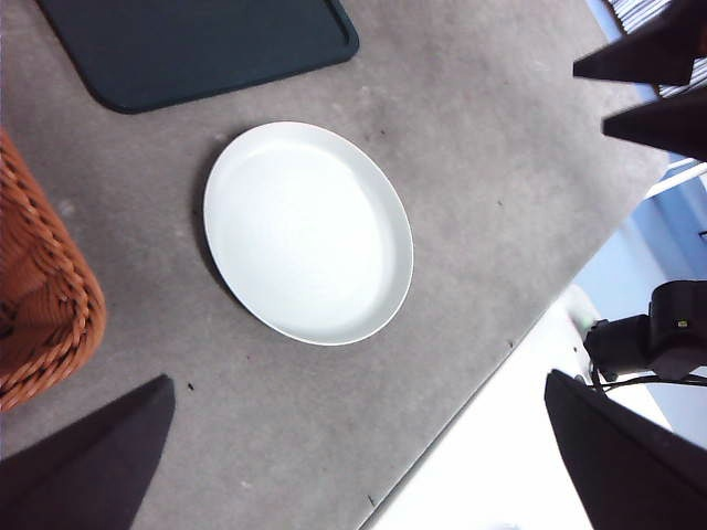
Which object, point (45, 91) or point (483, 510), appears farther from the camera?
point (483, 510)

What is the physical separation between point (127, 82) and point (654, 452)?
15.05 inches

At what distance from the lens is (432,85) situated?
564 millimetres

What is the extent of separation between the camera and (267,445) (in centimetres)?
34.3

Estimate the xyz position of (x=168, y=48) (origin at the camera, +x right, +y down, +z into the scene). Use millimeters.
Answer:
(-147, -166, 383)

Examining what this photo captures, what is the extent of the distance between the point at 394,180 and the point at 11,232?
0.32 metres

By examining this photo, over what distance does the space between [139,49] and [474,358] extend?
382mm

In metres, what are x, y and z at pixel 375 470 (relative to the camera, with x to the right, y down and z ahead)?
(0.010, 0.157, 0.383)

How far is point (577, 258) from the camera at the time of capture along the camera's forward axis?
2.064 ft

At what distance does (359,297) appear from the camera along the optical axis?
418 millimetres

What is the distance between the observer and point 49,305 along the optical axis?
0.833ft

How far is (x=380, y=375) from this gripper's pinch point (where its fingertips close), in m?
0.29

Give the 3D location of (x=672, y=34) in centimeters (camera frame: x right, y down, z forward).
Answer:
(15.0, -11.2, 24.2)

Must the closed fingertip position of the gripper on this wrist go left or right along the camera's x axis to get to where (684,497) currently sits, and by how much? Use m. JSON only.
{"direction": "right", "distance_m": 0.048}

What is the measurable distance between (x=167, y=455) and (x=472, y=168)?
0.42 metres

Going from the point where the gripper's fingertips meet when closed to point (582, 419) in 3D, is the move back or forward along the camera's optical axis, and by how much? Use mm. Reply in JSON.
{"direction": "back", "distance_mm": 21}

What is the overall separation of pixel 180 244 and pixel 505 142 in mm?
424

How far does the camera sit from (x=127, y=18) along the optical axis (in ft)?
1.22

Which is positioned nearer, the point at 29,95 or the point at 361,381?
the point at 29,95

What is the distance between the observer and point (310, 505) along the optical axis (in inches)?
13.69

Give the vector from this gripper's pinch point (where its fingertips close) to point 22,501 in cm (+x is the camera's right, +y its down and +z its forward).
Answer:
(-5.2, 0.6, -4.8)

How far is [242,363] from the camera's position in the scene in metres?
0.35

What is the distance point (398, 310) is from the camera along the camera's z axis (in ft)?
1.45

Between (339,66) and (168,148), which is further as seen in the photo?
(339,66)

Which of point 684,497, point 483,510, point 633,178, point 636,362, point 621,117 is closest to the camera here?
point 684,497

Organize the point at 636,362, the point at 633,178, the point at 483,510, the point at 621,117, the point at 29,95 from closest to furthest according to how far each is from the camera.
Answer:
the point at 621,117, the point at 29,95, the point at 483,510, the point at 636,362, the point at 633,178

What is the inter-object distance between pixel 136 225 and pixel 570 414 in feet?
1.00
